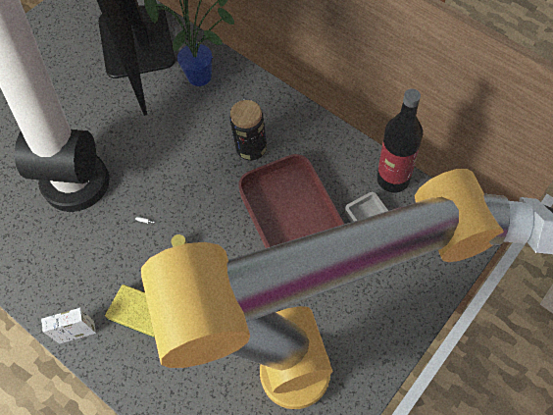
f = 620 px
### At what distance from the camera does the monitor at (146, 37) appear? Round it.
1.6 m

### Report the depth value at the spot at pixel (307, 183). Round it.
1.4 m

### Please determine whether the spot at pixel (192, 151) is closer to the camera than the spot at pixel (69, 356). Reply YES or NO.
NO

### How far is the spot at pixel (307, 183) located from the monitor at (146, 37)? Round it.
0.6 m

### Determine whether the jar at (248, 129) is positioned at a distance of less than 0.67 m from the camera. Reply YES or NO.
NO

